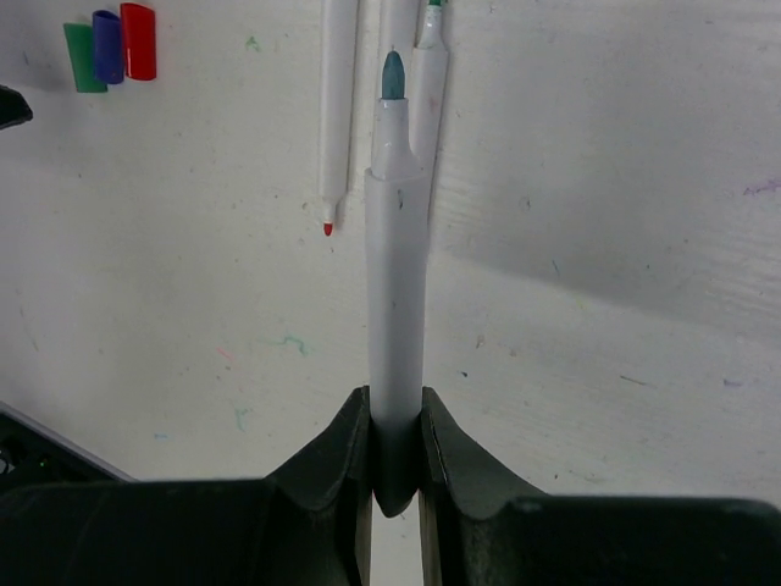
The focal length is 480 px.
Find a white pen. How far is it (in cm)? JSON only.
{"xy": [397, 182], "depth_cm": 8.5}
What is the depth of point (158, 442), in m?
0.386
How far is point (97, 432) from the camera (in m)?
0.432
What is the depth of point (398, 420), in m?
0.108
